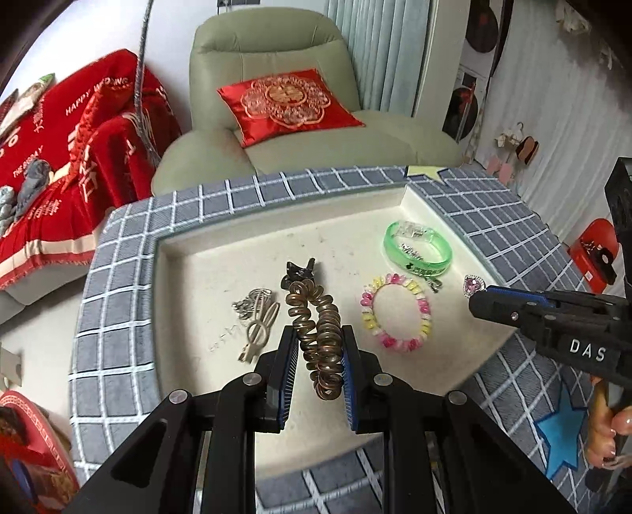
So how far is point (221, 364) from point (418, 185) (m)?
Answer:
About 0.319m
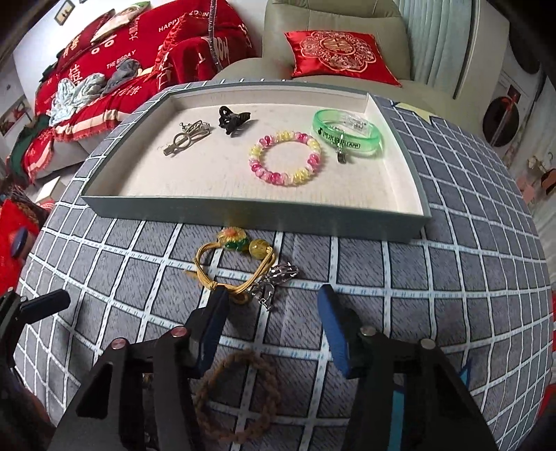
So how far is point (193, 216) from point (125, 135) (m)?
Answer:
About 0.160m
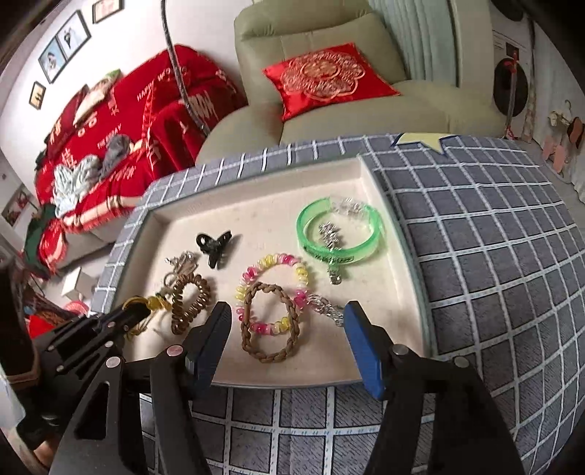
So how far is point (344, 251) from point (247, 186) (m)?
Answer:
About 0.145m
